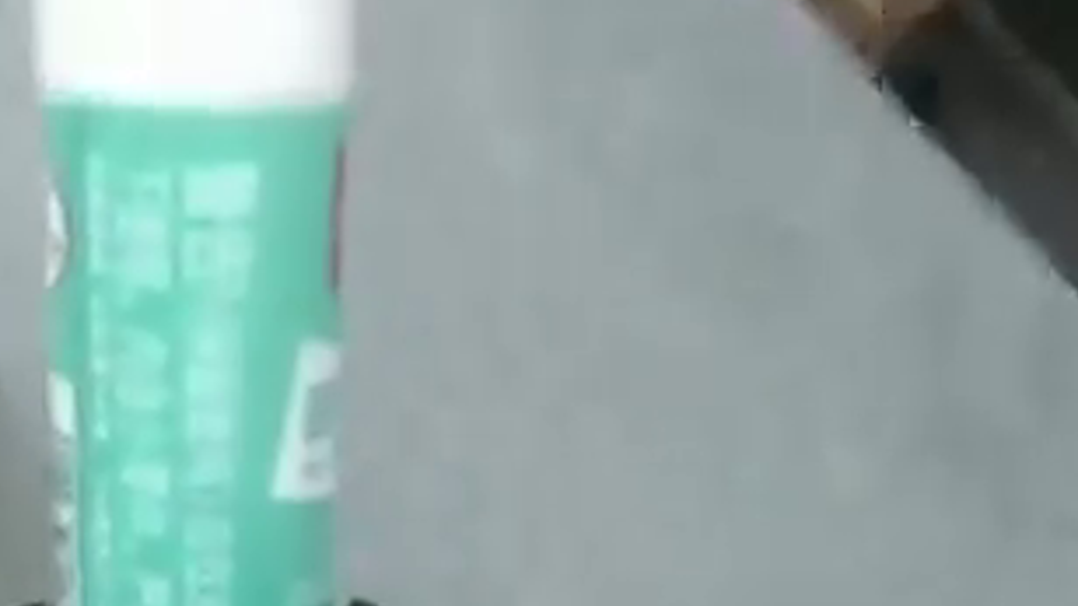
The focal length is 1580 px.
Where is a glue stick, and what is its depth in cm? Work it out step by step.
Pixel: (190, 292)
Endpoints: (57, 338), (337, 338)
Span in the image = 337 − 57 = 280 px
Real span ≈ 2.1 cm
Depth = focal length × real span / span in the image = 1580 × 2.1 / 280 = 11.8 cm
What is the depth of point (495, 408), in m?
0.395
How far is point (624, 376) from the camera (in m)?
0.408
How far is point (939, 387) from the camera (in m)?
0.436
